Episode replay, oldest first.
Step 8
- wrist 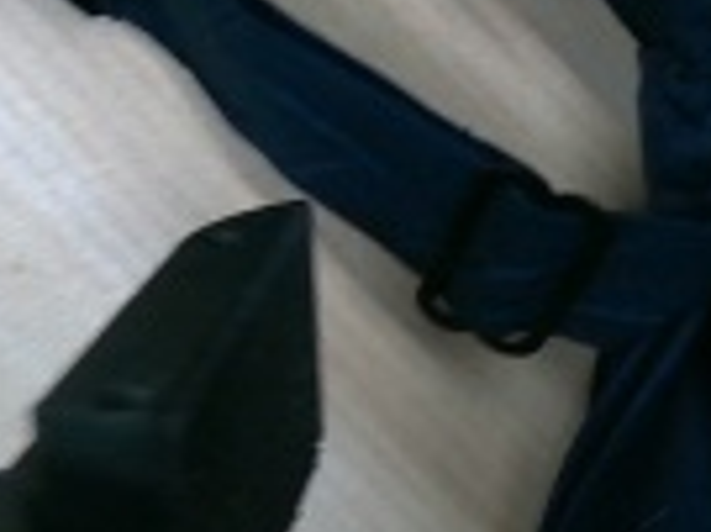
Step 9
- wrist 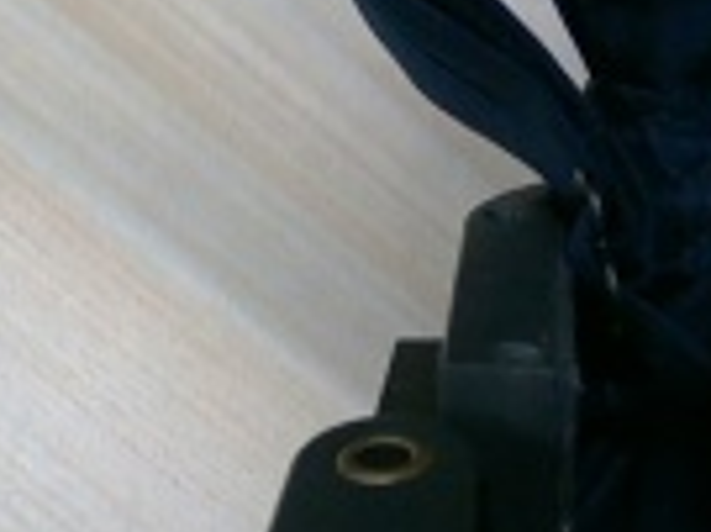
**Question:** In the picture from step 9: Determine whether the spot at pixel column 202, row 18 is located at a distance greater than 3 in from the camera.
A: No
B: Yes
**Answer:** B: Yes

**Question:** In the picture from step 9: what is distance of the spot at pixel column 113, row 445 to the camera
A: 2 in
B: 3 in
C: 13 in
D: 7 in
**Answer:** D: 7 in

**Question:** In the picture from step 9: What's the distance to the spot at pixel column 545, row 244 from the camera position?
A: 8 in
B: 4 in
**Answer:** B: 4 in

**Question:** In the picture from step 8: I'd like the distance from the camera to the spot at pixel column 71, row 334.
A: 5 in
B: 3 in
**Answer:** A: 5 in

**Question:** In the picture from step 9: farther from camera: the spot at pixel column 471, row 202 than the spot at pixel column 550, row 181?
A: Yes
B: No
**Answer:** A: Yes

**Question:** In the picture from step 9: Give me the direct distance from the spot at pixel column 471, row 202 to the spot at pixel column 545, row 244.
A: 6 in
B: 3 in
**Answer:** B: 3 in

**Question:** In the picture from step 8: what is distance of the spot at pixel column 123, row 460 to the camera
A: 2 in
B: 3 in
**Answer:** B: 3 in

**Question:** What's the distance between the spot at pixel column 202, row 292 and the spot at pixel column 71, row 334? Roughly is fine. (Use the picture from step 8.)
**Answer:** 2 in.

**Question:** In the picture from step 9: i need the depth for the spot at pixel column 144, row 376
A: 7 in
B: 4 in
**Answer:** A: 7 in

